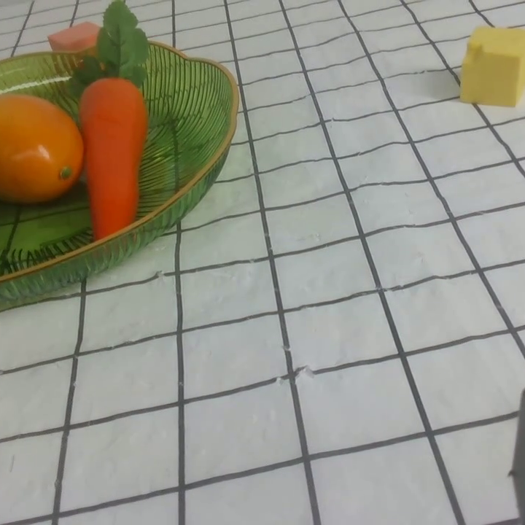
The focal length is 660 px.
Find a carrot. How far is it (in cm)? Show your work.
Location: (110, 188)
Endpoints: (79, 119), (147, 119)
Size in the image = 147 - 79 = 68 px
Physical size ~ 3.8 cm
Distance from the camera = focal length * physical size / size in the image = 660 * 3.8 / 68 = 36.9 cm
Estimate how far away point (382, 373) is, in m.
0.27
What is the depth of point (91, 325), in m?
0.32
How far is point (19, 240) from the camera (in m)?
0.37
